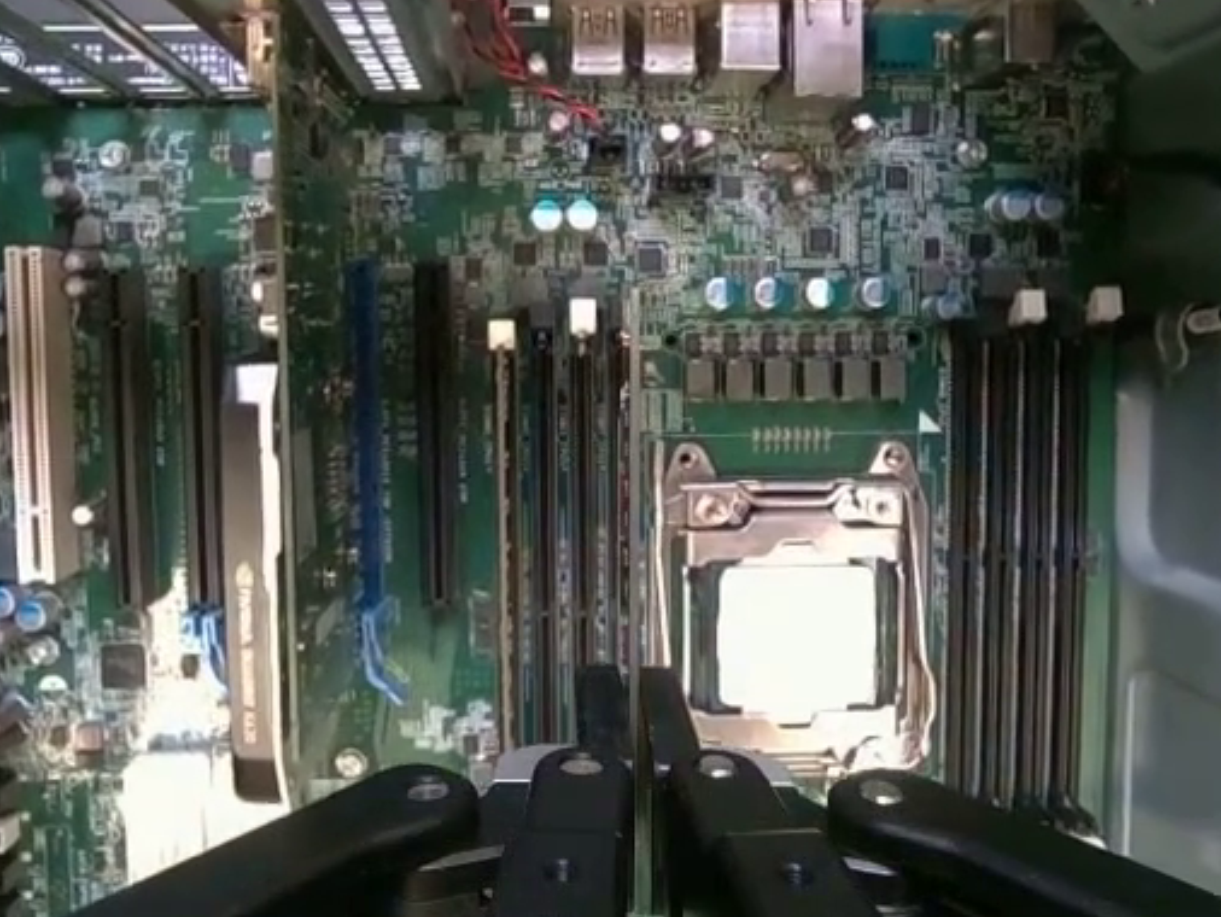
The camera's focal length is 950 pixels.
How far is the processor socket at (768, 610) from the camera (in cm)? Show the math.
True span ≈ 7.2 cm
Endpoints: (662, 612), (925, 609)
Span in the image = √((925 - 662)² + (612 - 609)²) = 263 px
Depth = focal length · true span / span in the image = 950 · 7.2 / 263 = 26.0 cm
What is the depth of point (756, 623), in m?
0.254
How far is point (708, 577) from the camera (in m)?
0.254
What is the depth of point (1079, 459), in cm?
25.7
